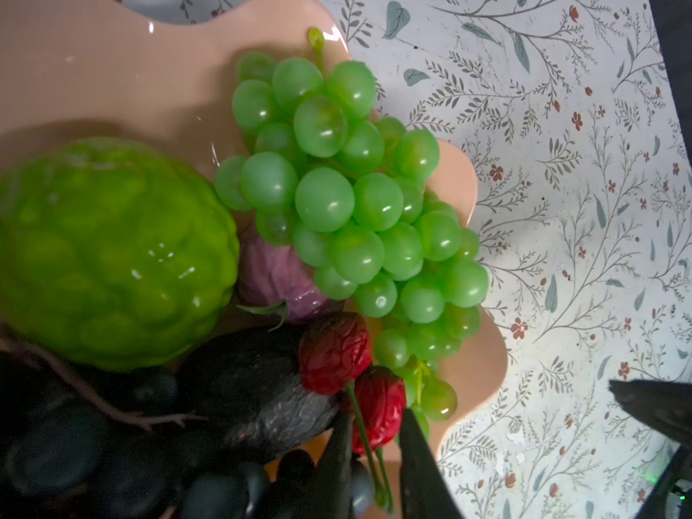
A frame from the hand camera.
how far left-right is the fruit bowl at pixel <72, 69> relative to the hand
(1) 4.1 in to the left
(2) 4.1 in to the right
(1)
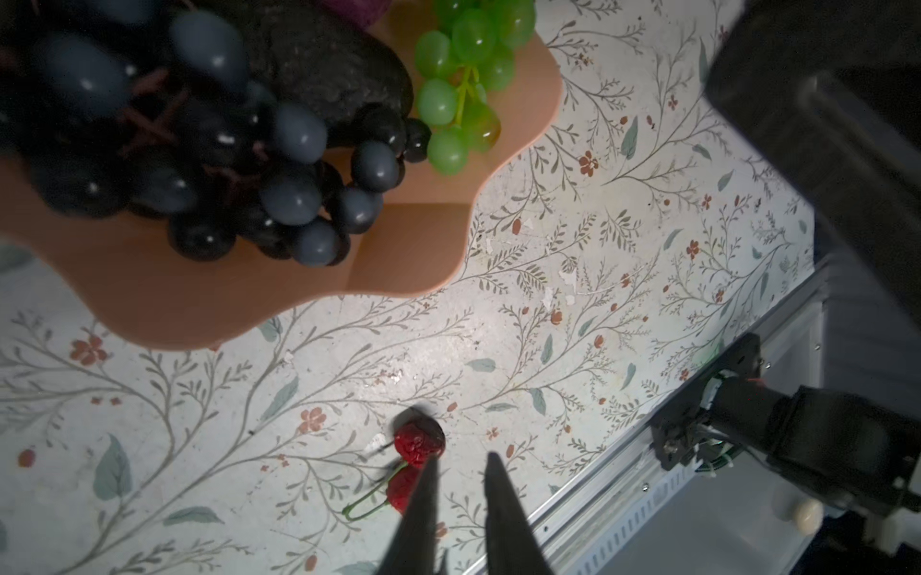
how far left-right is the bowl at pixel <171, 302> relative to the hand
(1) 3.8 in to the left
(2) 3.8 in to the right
(1)
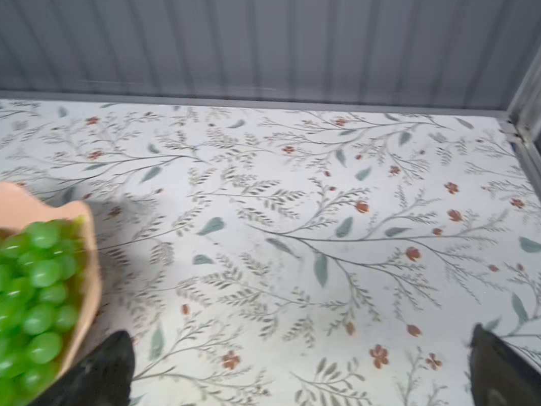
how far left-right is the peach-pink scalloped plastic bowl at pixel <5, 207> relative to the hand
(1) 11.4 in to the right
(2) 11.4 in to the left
(2)
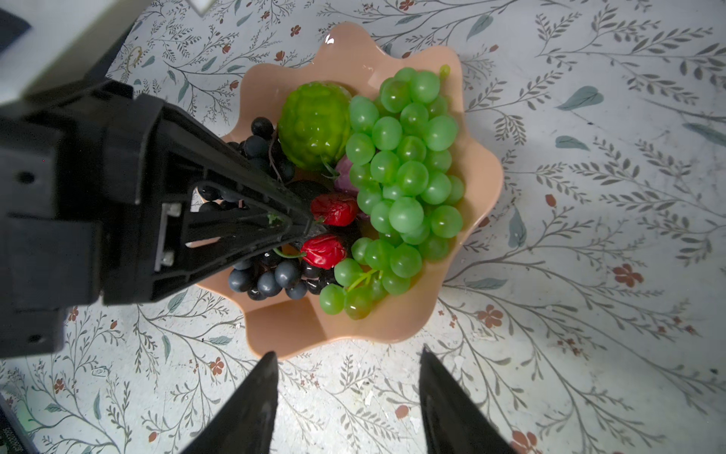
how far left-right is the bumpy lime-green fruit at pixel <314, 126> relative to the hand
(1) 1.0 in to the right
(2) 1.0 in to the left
(2)
